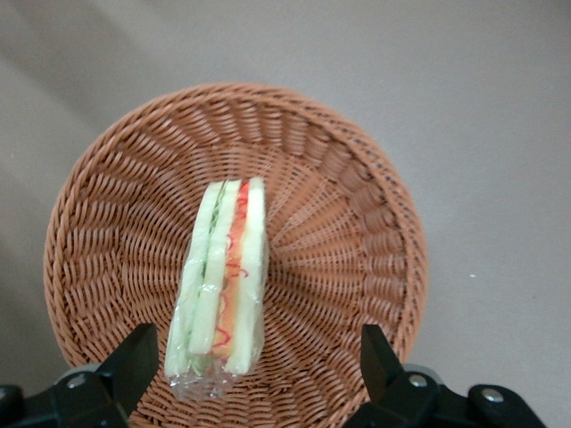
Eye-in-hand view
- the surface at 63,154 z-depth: 312mm.
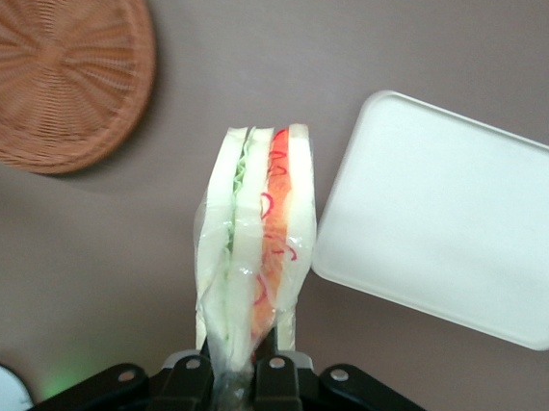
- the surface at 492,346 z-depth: 539mm.
